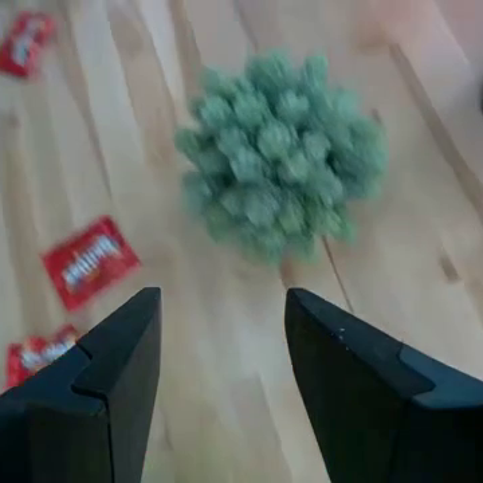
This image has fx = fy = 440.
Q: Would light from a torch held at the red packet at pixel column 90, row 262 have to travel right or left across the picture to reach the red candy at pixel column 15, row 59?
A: left
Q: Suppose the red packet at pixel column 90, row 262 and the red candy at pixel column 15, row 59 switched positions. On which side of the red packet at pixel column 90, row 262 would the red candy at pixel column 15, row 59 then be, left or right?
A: right
